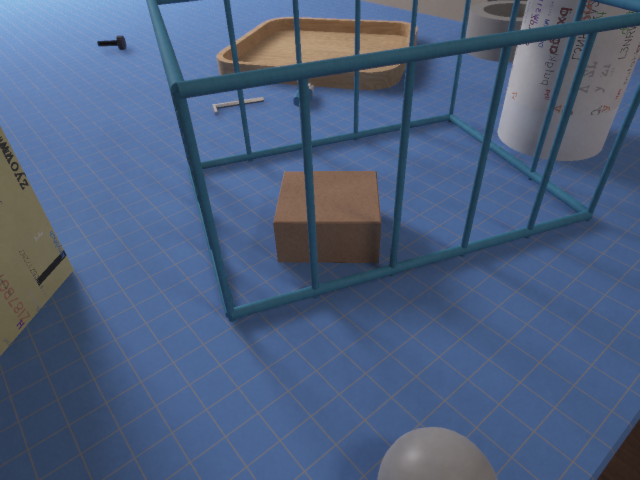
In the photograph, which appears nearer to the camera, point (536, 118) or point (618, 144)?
point (618, 144)

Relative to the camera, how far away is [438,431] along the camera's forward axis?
0.536 ft

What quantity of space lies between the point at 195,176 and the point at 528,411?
183mm

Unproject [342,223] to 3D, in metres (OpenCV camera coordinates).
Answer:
(0.013, -0.010, 0.270)

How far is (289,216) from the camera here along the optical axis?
10.87 inches

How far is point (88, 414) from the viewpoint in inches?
8.46

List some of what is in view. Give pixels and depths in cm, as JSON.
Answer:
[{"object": "box", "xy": [335, 217], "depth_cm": 27.4}]

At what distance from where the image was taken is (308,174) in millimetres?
215

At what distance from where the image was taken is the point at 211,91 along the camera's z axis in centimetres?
17.6

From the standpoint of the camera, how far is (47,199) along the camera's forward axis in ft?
1.185

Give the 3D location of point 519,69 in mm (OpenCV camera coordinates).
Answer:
(162, -138, 369)

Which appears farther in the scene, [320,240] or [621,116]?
[621,116]

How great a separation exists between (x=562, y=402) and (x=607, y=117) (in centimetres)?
25.6

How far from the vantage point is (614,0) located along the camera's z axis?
0.258 meters

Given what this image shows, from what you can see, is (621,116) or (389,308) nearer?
(389,308)

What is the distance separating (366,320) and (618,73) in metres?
0.270

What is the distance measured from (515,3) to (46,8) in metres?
0.938

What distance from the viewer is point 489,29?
55.9 centimetres
